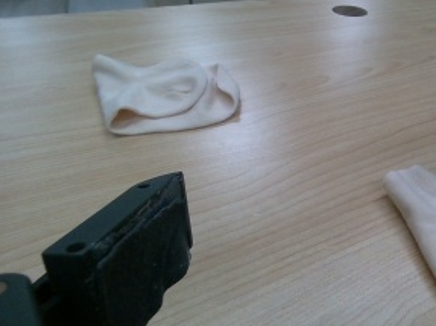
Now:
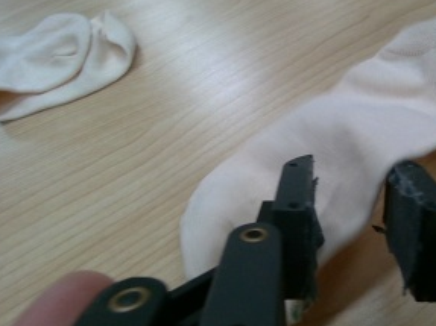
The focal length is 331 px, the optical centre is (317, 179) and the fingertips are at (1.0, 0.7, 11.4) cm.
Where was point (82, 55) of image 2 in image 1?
[197, 95]
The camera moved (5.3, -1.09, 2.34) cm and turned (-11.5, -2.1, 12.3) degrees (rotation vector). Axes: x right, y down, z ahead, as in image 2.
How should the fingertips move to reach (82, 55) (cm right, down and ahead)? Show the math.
Same point in image 1: (197, 95)
Lens distortion: small
Corrected for the turn = (197, 95) rotated by (11.5, 2.1, -12.3) degrees = (180, 50)
Shift in x = 180 − 82 = 98 px
Pixels from centre = 180 − 317 = -137 px
Depth = (focal length × move right − pixels from centre × move ahead) ÷ shift = (331 × 5.3 − (-137) × 2.34) ÷ 98 = (1754.3 − (-320.58)) ÷ 98 = 2074.88 ÷ 98 = 21.2 cm
Right of the camera ≈ -15.3 cm
Down from the camera ≈ -8.0 cm
From the fingertips = (right, down, depth) − fingertips = (-15.3, -8.0, 21.2) − (1.0, 0.7, 11.4) = (-16.3, -8.7, 9.8) cm
Between the fingers? no
